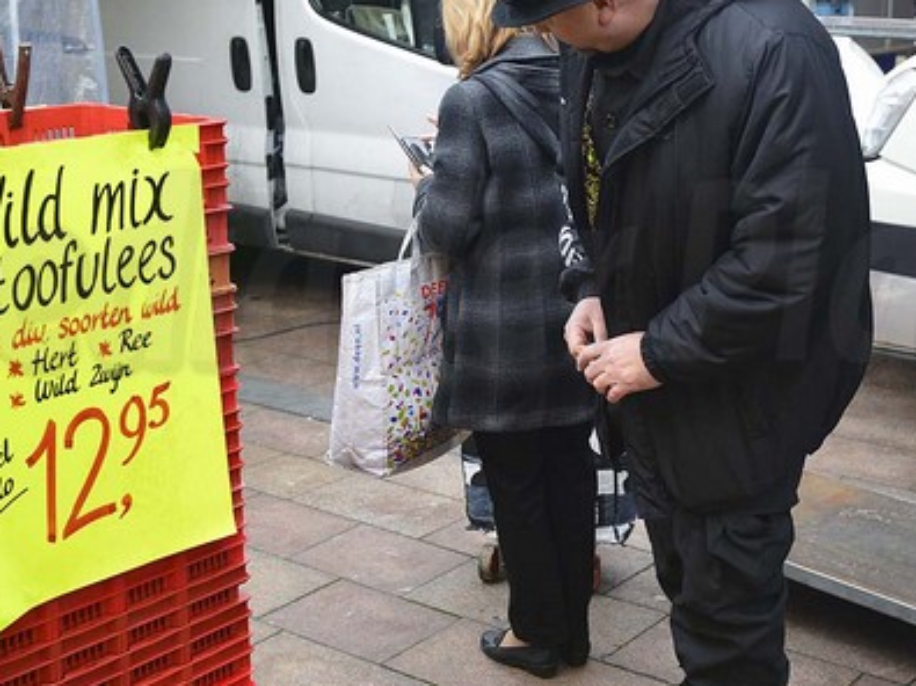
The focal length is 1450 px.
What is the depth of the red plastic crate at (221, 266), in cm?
276.2
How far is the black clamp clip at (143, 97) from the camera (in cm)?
256.1
